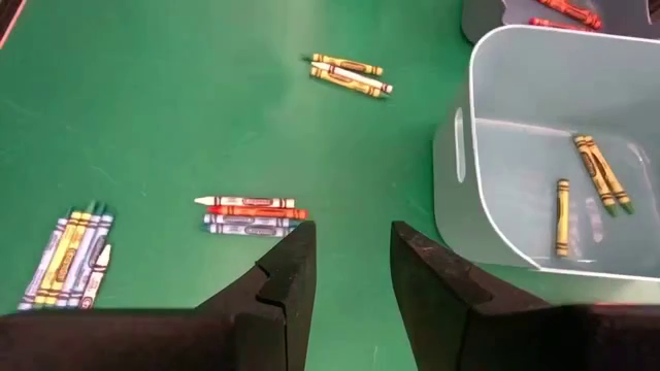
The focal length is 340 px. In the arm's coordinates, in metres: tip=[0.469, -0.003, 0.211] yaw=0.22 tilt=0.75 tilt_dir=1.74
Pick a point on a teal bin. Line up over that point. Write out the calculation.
Teal bin: at (562, 82)
Going straight down, the gripper lands at: (328, 291)
Offset right in the image: about 0.211 m
Offset up in the image: about 0.179 m
Image right, in the arm's axes = (cos(yaw), sin(yaw)) = (cos(0.22), sin(0.22)) = (0.976, 0.218)
Image up, in the arm's axes = (-sin(yaw), cos(yaw)) = (-0.218, 0.976)
Move = offset right * image right + offset up * image up = 0.211 * (0.976, 0.218) + 0.179 * (-0.218, 0.976) = (0.167, 0.221) m
Target = tip + move = (0.469, -0.003) + (0.167, 0.221) = (0.636, 0.218) m
Length of the move = sqrt(0.167^2 + 0.221^2) = 0.277 m
Already lined up (within 0.02 m)? 0.277 >= 0.02, so no
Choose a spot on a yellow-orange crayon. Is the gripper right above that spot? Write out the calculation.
Yellow-orange crayon: at (344, 63)
Going straight down, the gripper lands at: (328, 291)
Offset right in the image: about 0.015 m
Offset up in the image: about 0.240 m
Image right, in the arm's axes = (cos(yaw), sin(yaw)) = (cos(0.22), sin(0.22)) = (0.976, 0.218)
Image up, in the arm's axes = (-sin(yaw), cos(yaw)) = (-0.218, 0.976)
Move = offset right * image right + offset up * image up = 0.015 * (0.976, 0.218) + 0.240 * (-0.218, 0.976) = (-0.038, 0.238) m
Target = tip + move = (0.469, -0.003) + (-0.038, 0.238) = (0.431, 0.235) m
Length of the move = sqrt((-0.038)^2 + 0.238^2) = 0.241 m
Lined up (within 0.02 m)? 0.241 >= 0.02, so no
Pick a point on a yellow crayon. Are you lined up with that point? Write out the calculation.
Yellow crayon: at (620, 194)
Going straight down, the gripper lands at: (328, 291)
Offset right in the image: about 0.299 m
Offset up in the image: about 0.097 m
Image right, in the arm's axes = (cos(yaw), sin(yaw)) = (cos(0.22), sin(0.22)) = (0.976, 0.218)
Image up, in the arm's axes = (-sin(yaw), cos(yaw)) = (-0.218, 0.976)
Move = offset right * image right + offset up * image up = 0.299 * (0.976, 0.218) + 0.097 * (-0.218, 0.976) = (0.271, 0.160) m
Target = tip + move = (0.469, -0.003) + (0.271, 0.160) = (0.740, 0.157) m
Length of the move = sqrt(0.271^2 + 0.160^2) = 0.315 m
Lined up (within 0.02 m)? 0.315 >= 0.02, so no
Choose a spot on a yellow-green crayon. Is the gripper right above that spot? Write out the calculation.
Yellow-green crayon: at (562, 184)
Going straight down, the gripper lands at: (328, 291)
Offset right in the image: about 0.239 m
Offset up in the image: about 0.105 m
Image right, in the arm's axes = (cos(yaw), sin(yaw)) = (cos(0.22), sin(0.22)) = (0.976, 0.218)
Image up, in the arm's axes = (-sin(yaw), cos(yaw)) = (-0.218, 0.976)
Move = offset right * image right + offset up * image up = 0.239 * (0.976, 0.218) + 0.105 * (-0.218, 0.976) = (0.210, 0.155) m
Target = tip + move = (0.469, -0.003) + (0.210, 0.155) = (0.679, 0.152) m
Length of the move = sqrt(0.210^2 + 0.155^2) = 0.261 m
Lined up (within 0.02 m)? 0.261 >= 0.02, so no
